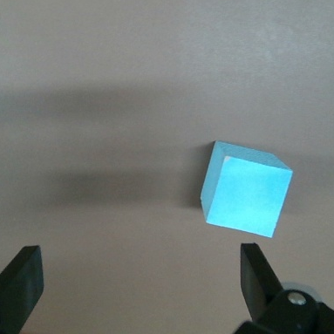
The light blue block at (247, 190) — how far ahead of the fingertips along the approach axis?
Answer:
11.5 centimetres
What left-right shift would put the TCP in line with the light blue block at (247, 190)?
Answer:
Right by 8.1 centimetres
